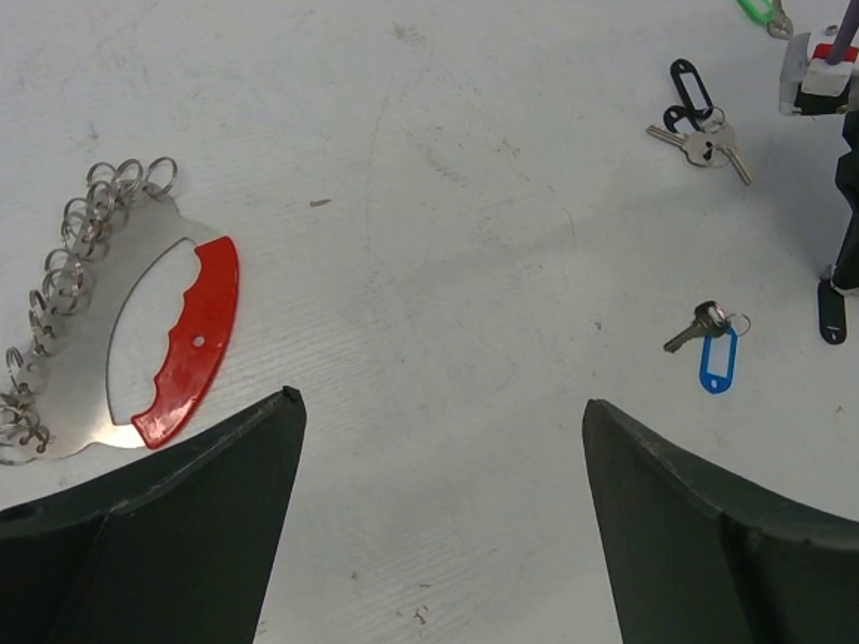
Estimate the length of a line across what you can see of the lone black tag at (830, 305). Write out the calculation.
Actual span ~ 4.8 cm
Opposite edges: (829, 277), (833, 344)
Apparent span = sqrt((833 - 829)**2 + (344 - 277)**2) = 67 px
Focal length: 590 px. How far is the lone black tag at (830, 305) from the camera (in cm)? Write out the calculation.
Depth = focal length * actual span / apparent span = 590 * 4.8 / 67 = 42.3 cm
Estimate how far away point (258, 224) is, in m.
0.327
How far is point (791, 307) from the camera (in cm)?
40.7
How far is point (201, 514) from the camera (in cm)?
9.4
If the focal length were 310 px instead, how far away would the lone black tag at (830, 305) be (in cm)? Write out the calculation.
Depth = focal length * actual span / apparent span = 310 * 4.8 / 67 = 22.2 cm
